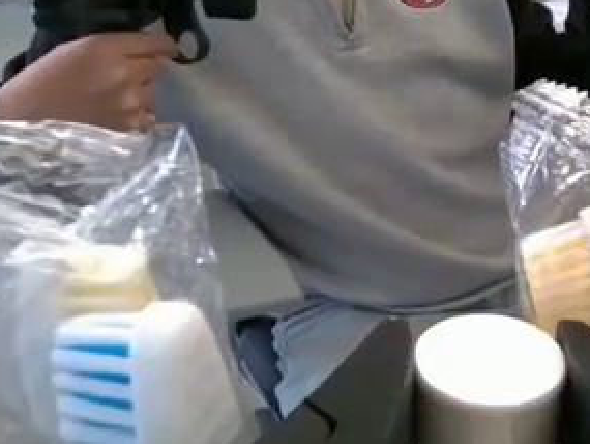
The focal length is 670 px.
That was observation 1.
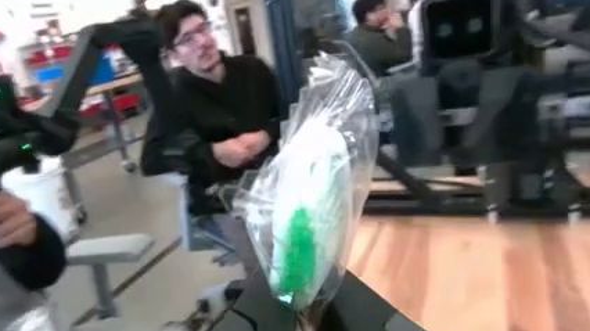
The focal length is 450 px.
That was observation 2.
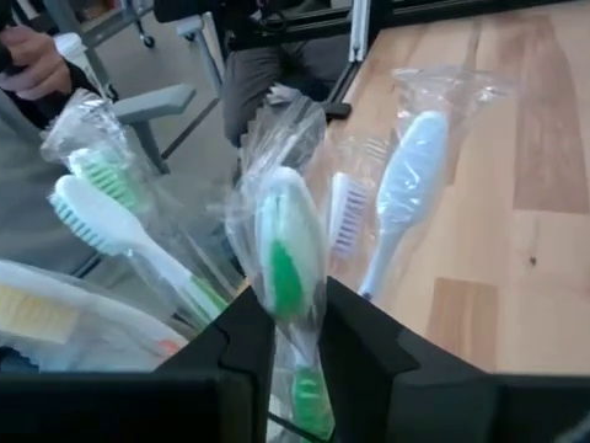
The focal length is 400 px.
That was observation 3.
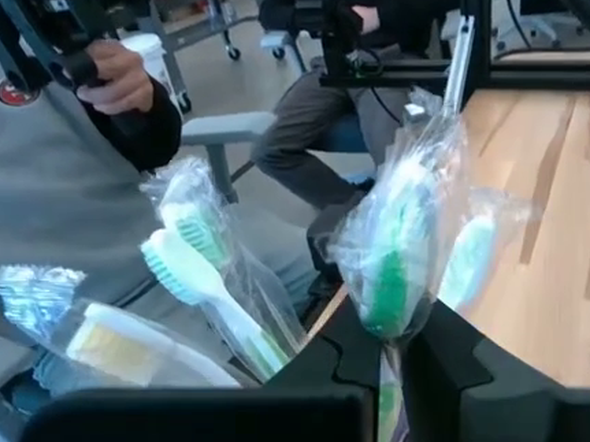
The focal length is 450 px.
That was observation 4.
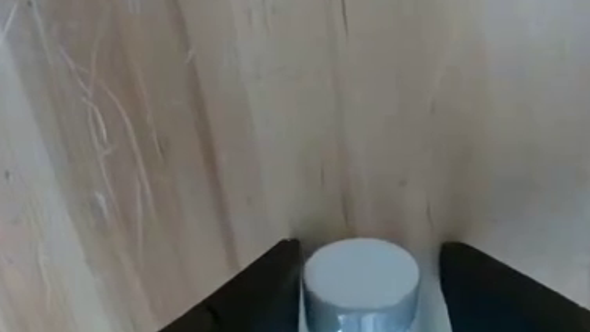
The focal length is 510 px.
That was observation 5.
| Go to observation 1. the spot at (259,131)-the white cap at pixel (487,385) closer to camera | the white cap at pixel (487,385) |
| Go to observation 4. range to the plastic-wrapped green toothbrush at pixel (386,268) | 0.071 m |
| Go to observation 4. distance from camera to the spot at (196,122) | 0.995 m |
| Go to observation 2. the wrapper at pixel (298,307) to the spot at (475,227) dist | 0.694 m |
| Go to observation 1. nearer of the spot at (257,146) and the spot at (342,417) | the spot at (342,417) |
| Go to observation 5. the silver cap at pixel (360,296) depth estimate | 0.086 m |
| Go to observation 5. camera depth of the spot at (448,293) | 0.098 m |
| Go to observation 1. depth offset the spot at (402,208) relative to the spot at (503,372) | 0.610 m |
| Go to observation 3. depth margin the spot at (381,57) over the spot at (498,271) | 0.294 m |
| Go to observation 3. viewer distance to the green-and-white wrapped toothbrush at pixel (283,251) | 0.081 m |
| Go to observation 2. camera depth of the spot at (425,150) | 0.291 m |
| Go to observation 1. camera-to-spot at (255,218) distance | 0.743 m |
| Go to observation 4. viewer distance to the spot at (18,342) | 0.552 m |
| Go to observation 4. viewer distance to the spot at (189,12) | 4.814 m |
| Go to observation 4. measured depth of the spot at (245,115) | 0.943 m |
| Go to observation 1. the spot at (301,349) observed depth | 0.733 m |
